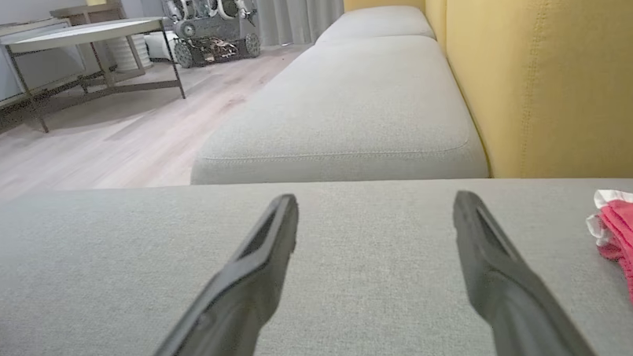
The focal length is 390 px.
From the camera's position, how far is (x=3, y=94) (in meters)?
2.380

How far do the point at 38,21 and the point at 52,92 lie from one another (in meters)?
0.554

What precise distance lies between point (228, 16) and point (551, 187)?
3.492 meters

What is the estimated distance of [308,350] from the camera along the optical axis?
0.287m

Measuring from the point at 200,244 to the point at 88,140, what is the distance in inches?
74.49

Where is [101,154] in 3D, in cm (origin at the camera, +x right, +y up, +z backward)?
(-94.6, 10.5, -184.4)

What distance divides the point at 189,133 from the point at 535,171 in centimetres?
165.2

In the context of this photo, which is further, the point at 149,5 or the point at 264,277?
the point at 149,5

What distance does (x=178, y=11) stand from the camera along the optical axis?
359.1cm

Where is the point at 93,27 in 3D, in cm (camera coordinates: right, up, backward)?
(-123.6, 84.2, -230.9)

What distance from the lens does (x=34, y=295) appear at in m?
0.399

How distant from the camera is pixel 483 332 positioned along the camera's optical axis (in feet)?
0.887

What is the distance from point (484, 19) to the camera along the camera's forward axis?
2.391ft

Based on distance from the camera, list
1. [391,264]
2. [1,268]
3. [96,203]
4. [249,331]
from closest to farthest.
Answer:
[249,331], [391,264], [1,268], [96,203]

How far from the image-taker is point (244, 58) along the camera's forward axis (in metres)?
3.500

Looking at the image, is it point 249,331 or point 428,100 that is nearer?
point 249,331

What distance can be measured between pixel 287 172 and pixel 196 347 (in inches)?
25.72

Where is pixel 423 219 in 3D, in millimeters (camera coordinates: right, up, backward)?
(115, -45, -405)

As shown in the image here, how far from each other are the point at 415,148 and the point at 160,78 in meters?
2.915

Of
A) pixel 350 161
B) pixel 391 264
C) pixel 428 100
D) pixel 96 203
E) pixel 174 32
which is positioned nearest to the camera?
pixel 391 264

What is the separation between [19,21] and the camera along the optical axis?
2.812 meters

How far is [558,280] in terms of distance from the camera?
0.300 meters

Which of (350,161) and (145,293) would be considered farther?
(350,161)
